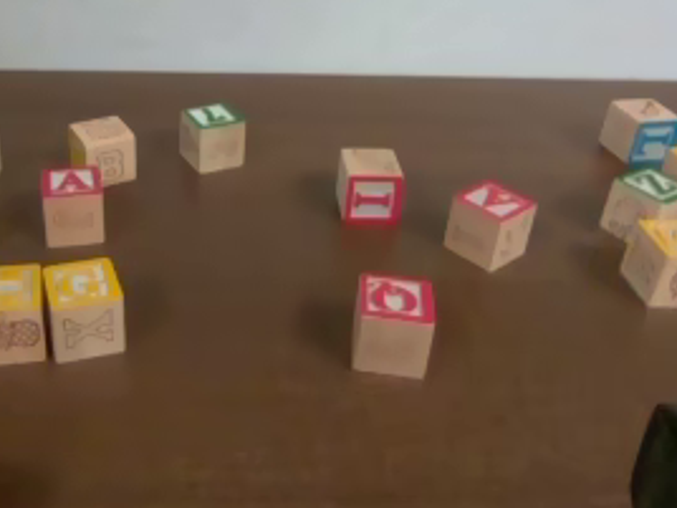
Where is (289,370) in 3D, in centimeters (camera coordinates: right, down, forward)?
(-2.3, 5.0, 36.2)

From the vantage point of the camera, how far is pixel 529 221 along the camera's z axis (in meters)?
0.45

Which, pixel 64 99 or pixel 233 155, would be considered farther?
pixel 64 99

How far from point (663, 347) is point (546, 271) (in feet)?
0.21

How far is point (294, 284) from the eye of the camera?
16.31 inches

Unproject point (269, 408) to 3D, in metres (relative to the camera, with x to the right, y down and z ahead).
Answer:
(-0.029, 0.062, 0.341)

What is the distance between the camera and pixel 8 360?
339 millimetres

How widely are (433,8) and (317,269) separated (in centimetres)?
28.6

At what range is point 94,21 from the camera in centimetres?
58.7

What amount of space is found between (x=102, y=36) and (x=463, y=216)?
31.9 centimetres

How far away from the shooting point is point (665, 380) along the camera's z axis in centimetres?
39.0

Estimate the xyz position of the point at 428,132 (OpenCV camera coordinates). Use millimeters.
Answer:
(58, -83, 570)

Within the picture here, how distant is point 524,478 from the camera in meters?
0.33

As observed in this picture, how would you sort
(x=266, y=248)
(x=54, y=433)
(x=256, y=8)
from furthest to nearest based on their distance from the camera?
1. (x=256, y=8)
2. (x=266, y=248)
3. (x=54, y=433)

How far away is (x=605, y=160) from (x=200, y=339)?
1.034 feet

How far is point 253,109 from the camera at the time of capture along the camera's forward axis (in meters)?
0.57

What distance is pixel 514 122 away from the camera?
59.8 cm

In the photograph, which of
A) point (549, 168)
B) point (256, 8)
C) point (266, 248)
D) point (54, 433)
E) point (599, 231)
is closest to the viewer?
point (54, 433)

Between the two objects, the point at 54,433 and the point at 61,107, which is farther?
the point at 61,107

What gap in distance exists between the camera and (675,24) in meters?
0.66

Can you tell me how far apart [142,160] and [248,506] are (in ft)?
0.86

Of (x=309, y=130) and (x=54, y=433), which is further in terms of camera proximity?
(x=309, y=130)

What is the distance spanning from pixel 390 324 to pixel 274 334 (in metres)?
0.06
